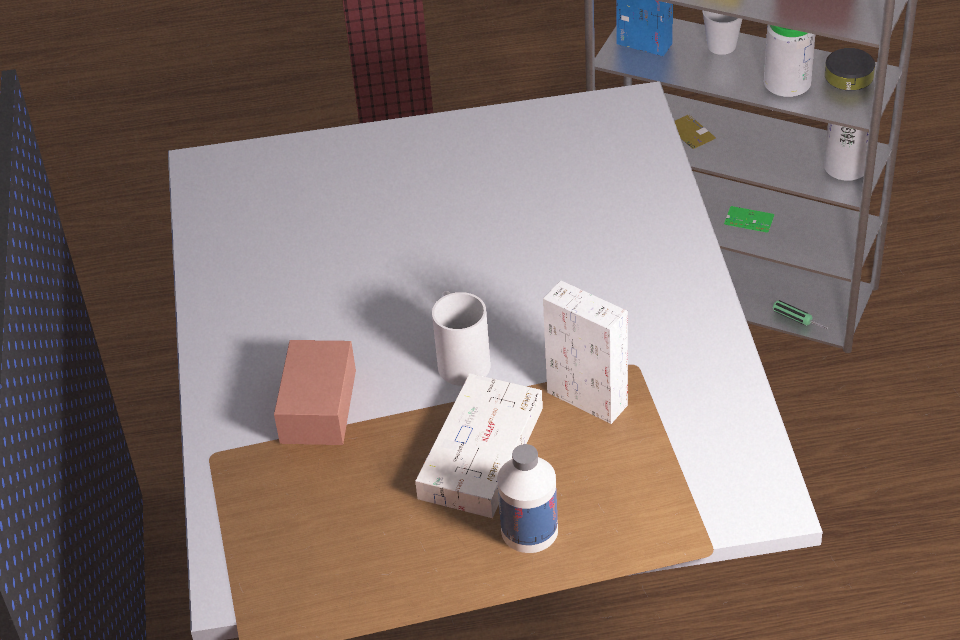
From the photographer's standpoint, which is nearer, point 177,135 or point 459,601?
point 459,601

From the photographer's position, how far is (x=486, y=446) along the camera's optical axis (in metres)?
2.278

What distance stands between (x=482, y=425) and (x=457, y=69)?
1.999m

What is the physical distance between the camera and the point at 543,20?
4286mm

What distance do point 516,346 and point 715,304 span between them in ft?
0.911

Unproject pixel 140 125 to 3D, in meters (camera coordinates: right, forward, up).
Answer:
(-0.759, 4.098, 0.435)

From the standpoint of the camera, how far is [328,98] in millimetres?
4127

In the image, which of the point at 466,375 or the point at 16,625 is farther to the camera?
the point at 466,375

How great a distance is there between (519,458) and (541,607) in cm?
104.6

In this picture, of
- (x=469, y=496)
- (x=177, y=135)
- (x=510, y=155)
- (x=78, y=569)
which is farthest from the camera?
(x=177, y=135)

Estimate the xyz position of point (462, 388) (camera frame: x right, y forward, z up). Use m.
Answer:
(-0.022, 2.350, -0.088)

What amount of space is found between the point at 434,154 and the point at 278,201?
24.5 cm

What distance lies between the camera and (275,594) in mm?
2183

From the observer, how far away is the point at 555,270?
100.25 inches

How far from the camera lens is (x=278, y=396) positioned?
7.641 feet

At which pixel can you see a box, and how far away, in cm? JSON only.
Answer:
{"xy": [478, 444], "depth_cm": 228.2}

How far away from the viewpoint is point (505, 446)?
7.469 feet

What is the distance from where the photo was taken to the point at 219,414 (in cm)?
239.3
